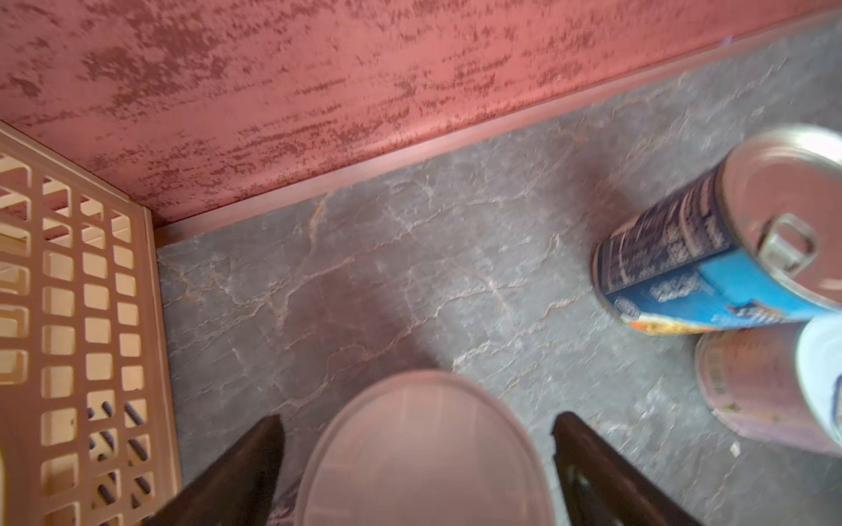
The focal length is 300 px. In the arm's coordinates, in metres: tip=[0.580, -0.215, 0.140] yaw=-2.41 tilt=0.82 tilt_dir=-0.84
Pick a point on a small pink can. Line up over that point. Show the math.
Small pink can: at (767, 371)
Going straight down, the gripper lands at: (418, 428)
Offset right in the picture ≈ 0.207 m
Offset up in the picture ≈ 0.015 m
Picture right, in the arm's axes = (cos(yaw), sin(yaw)) = (cos(-2.41), sin(-2.41)) = (-0.744, -0.668)
Picture up, in the arm's axes = (-sin(yaw), cos(yaw)) = (0.668, -0.744)
Move = offset right × picture right + offset up × picture up = 0.207 × (-0.744, -0.668) + 0.015 × (0.668, -0.744) = (-0.144, -0.149) m
Target = tip + move = (0.580, -0.215) + (-0.144, -0.149) = (0.436, -0.364) m
Distance to move = √((-0.144)² + (-0.149)²) = 0.207 m
Lined up to begin with (within 0.02 m)? 0.207 ≥ 0.02, so no
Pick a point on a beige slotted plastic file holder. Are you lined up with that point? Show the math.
Beige slotted plastic file holder: at (86, 399)
Going straight down, the gripper lands at: (418, 428)
Offset right in the picture ≈ -0.179 m
Offset up in the picture ≈ 0.004 m
Picture right, in the arm's axes = (cos(yaw), sin(yaw)) = (cos(-2.41), sin(-2.41)) = (-0.744, -0.668)
Picture up, in the arm's axes = (-sin(yaw), cos(yaw)) = (0.668, -0.744)
Move = offset right × picture right + offset up × picture up = -0.179 × (-0.744, -0.668) + 0.004 × (0.668, -0.744) = (0.136, 0.117) m
Target = tip + move = (0.580, -0.215) + (0.136, 0.117) = (0.716, -0.098) m
Distance to move = √(0.136² + 0.117²) = 0.179 m
Lined up (within 0.02 m)? 0.179 ≥ 0.02, so no
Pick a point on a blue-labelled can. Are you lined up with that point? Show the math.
Blue-labelled can: at (729, 258)
Going straight down, the gripper lands at: (418, 428)
Offset right in the picture ≈ 0.145 m
Offset up in the picture ≈ 0.061 m
Picture right, in the arm's axes = (cos(yaw), sin(yaw)) = (cos(-2.41), sin(-2.41)) = (-0.744, -0.668)
Picture up, in the arm's axes = (-sin(yaw), cos(yaw)) = (0.668, -0.744)
Move = offset right × picture right + offset up × picture up = 0.145 × (-0.744, -0.668) + 0.061 × (0.668, -0.744) = (-0.067, -0.142) m
Target = tip + move = (0.580, -0.215) + (-0.067, -0.142) = (0.513, -0.357) m
Distance to move = √((-0.067)² + (-0.142)²) = 0.157 m
Lined up (within 0.02 m)? 0.157 ≥ 0.02, so no
